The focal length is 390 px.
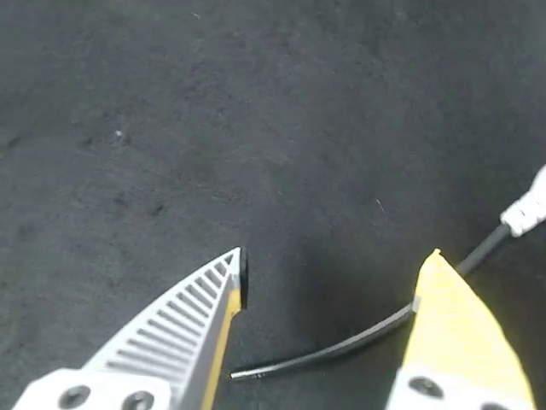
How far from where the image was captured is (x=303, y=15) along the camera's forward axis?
173mm

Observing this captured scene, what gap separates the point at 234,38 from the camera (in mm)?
172

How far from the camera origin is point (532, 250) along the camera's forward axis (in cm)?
16.1

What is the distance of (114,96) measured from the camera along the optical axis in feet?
0.559

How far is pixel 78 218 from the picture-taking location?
0.165m

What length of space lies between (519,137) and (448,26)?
0.188ft

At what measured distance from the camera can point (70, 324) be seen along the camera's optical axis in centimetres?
16.1

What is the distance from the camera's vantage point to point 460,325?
3.43 inches

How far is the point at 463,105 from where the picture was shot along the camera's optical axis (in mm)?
168

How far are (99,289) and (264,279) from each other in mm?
69

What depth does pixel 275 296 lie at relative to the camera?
0.161 m

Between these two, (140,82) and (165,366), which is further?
(140,82)

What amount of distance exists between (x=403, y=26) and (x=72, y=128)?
152mm

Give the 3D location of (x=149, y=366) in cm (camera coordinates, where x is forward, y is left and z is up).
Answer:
(8.0, 2.3, -3.4)

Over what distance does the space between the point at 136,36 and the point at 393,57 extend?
114mm

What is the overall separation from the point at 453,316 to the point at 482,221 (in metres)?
0.089

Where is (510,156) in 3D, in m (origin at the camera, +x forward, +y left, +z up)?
(0.165, -0.105, 0.018)

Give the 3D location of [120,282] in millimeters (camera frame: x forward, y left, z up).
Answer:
(162, 60, -34)

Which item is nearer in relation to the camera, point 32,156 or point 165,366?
point 165,366

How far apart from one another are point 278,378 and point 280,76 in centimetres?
12.7

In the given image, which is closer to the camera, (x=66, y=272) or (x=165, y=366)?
(x=165, y=366)
